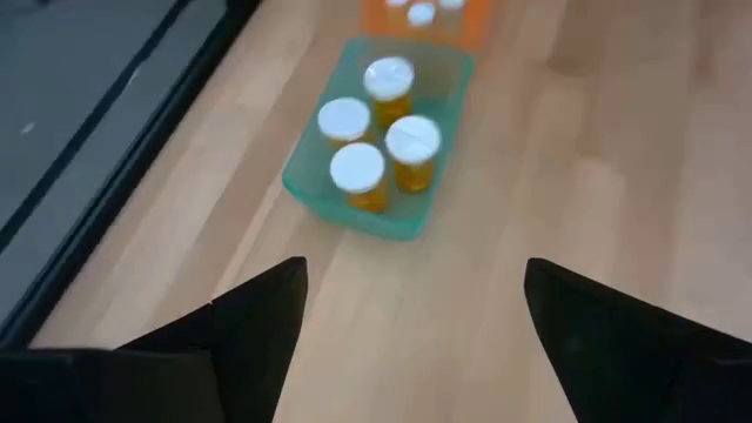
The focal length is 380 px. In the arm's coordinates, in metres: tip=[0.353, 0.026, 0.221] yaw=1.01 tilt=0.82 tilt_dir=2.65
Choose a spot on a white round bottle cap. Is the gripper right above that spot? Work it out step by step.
White round bottle cap: pixel (358, 163)
Going straight down, the gripper lands at: (414, 364)
Error right in the picture ≈ -0.039 m
Error up in the picture ≈ 0.149 m
Picture right, in the arm's axes = (cos(yaw), sin(yaw)) = (cos(1.01), sin(1.01)) = (0.532, 0.847)
Picture up, in the arm's axes = (-sin(yaw), cos(yaw)) = (-0.847, 0.532)
Move = error right * picture right + error up * picture up = -0.039 * (0.532, 0.847) + 0.149 * (-0.847, 0.532) = (-0.147, 0.046) m
Goal = tip + move = (0.353, 0.026) + (-0.147, 0.046) = (0.206, 0.072) m
Length of the move = sqrt((-0.147)^2 + 0.046^2) = 0.154 m
Lined up (within 0.02 m)? 0.154 >= 0.02, so no
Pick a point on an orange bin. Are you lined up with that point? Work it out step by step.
Orange bin: pixel (382, 24)
Going straight down, the gripper lands at: (414, 364)
Error right in the picture ≈ -0.018 m
Error up in the picture ≈ 0.323 m
Picture right, in the arm's axes = (cos(yaw), sin(yaw)) = (cos(1.01), sin(1.01)) = (0.532, 0.847)
Picture up, in the arm's axes = (-sin(yaw), cos(yaw)) = (-0.847, 0.532)
Move = error right * picture right + error up * picture up = -0.018 * (0.532, 0.847) + 0.323 * (-0.847, 0.532) = (-0.283, 0.157) m
Goal = tip + move = (0.353, 0.026) + (-0.283, 0.157) = (0.070, 0.183) m
Length of the move = sqrt((-0.283)^2 + 0.157^2) = 0.324 m
Lined up (within 0.02 m)? 0.324 >= 0.02, so no
